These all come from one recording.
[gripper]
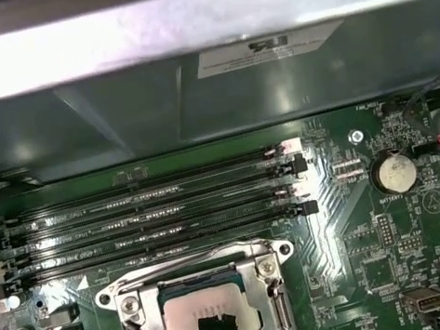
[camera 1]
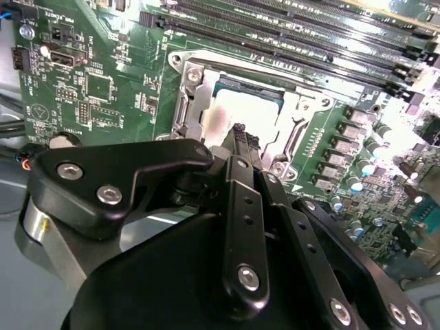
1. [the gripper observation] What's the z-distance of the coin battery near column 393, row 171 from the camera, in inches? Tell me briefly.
The depth of the coin battery near column 393, row 171 is 7.4 inches.
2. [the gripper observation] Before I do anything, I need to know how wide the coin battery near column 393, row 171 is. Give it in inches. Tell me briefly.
The width across the coin battery near column 393, row 171 works out to 0.9 inches.
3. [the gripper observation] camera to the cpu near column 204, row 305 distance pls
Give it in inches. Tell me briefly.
The z-distance from the camera to the cpu near column 204, row 305 is 7.0 inches.
